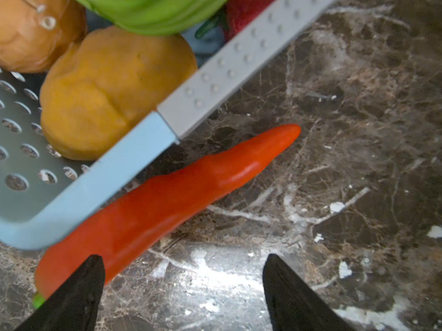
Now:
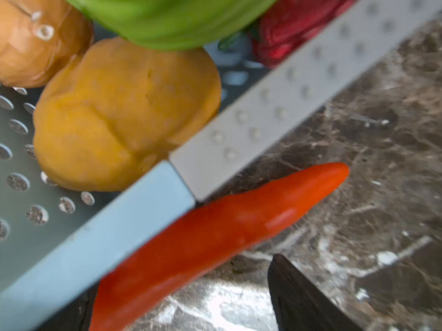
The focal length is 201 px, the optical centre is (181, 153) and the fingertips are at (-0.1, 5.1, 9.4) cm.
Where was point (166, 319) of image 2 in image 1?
[160, 273]
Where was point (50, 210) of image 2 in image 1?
[58, 174]
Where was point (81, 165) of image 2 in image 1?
[85, 133]
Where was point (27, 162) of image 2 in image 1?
[34, 136]
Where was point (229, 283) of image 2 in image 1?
[212, 239]
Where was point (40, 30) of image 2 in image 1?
[44, 21]
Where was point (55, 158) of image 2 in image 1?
[62, 128]
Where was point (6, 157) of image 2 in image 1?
[17, 131]
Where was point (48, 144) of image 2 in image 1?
[56, 116]
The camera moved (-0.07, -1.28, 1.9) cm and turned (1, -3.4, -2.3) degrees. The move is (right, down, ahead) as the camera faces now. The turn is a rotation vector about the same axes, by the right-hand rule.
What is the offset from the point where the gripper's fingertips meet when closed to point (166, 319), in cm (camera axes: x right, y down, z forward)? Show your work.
Match in image 1: (160, 273)
Lens distortion: small
With the camera's turn undone = (160, 273) rotated by (-1, 3.4, 2.3) degrees = (167, 276)
Parallax in y = 276 - 319 = -43 px
Pixels from centre = 276 - 153 = 123 px
Depth = (focal length · move down - pixels from centre · move ahead) / parallax = (201 · (-1.28) - 123 · 1.9) / (-43) = (-257.28 - 233.7) / (-43) = -490.98 / (-43) = 11.4 cm
Right of the camera ≈ -0.9 cm
Down from the camera ≈ 8.8 cm
Offset = (right, down, depth) - fingertips = (-0.9, 8.8, 11.4) - (-0.1, 5.1, 9.4) = (-0.8, 3.7, 2.0) cm
Is that point where the fingertips would close? no
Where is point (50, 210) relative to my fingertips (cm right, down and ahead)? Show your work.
Match in image 1: (58, 174)
Lens distortion: small, but non-square pixels can throw off triangulation
Estimated depth ≈ 8.4 cm
Right of the camera ≈ -5.5 cm
Down from the camera ≈ 2.2 cm
Offset = (right, down, depth) - fingertips = (-5.5, 2.2, 8.4) - (-0.1, 5.1, 9.4) = (-5.4, -2.9, -1.0) cm
Is that point where the fingertips would close? no
